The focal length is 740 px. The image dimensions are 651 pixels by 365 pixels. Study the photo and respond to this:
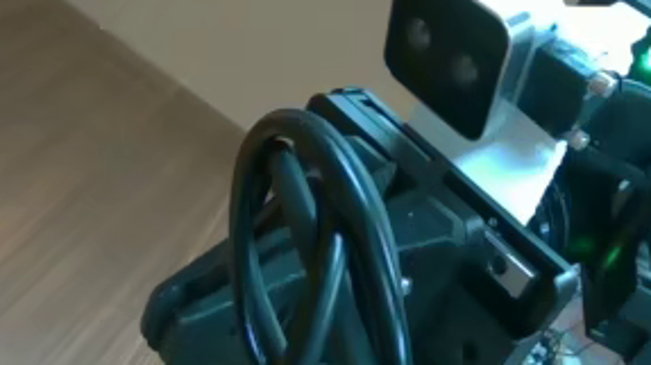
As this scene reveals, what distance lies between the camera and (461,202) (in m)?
0.20

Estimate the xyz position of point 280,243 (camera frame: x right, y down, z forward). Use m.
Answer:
(-0.011, 0.015, 0.180)

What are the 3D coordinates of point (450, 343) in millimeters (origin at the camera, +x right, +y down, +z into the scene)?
(38, 49, 223)

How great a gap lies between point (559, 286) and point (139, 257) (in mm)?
525

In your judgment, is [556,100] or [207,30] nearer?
[556,100]

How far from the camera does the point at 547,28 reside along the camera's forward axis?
186 millimetres

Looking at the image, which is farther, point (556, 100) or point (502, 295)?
point (502, 295)

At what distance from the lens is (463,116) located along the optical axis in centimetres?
20.4

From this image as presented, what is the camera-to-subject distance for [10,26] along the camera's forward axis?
0.80m

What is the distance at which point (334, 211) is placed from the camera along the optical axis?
96 mm

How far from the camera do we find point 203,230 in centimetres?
74.8

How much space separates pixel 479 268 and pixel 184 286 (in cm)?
8.6

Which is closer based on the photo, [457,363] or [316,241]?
[316,241]

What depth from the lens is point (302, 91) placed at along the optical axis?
0.88 metres

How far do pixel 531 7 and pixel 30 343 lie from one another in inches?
18.89

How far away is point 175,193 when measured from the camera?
762mm

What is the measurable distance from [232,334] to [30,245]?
48.2 centimetres

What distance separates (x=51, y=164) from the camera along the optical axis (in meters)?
0.69

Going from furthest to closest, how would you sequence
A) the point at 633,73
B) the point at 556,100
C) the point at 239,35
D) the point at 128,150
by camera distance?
1. the point at 239,35
2. the point at 128,150
3. the point at 633,73
4. the point at 556,100

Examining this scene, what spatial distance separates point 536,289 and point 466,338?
1.16 inches

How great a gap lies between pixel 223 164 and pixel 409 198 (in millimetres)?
660

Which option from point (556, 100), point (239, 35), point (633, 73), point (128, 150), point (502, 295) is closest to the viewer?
point (556, 100)

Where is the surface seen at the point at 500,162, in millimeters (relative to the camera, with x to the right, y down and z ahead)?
(51, -6, 209)
